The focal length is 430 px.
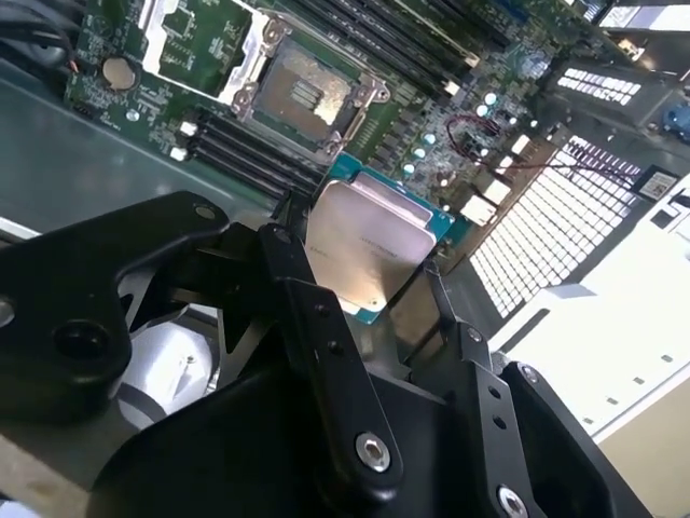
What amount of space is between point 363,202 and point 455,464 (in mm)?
80

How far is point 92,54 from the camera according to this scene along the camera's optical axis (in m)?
0.28

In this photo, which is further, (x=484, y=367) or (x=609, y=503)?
(x=484, y=367)

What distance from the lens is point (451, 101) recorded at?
303mm

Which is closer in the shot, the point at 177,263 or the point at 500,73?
the point at 177,263

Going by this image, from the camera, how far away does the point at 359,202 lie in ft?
0.43

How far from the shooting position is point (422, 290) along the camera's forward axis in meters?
0.14

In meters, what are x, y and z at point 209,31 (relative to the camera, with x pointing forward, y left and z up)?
(0.277, 0.088, 0.148)

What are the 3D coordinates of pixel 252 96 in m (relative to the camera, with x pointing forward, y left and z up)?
(0.295, 0.063, 0.112)

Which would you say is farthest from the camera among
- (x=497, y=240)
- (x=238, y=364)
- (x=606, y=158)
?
(x=497, y=240)

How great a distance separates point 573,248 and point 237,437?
8.71 inches

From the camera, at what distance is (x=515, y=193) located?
30.5 cm

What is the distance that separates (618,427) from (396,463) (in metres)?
0.63

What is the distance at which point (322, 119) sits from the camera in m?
0.30

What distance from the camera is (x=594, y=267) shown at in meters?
0.20

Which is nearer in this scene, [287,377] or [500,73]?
[287,377]

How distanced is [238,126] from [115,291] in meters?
0.26

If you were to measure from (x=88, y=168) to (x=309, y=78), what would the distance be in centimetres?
15.4

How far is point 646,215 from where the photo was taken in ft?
0.63

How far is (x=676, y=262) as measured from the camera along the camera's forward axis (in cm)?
41.0

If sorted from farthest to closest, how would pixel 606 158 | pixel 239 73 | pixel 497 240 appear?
pixel 497 240
pixel 239 73
pixel 606 158

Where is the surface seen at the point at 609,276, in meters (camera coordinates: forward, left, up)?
(0.205, -0.129, -0.009)
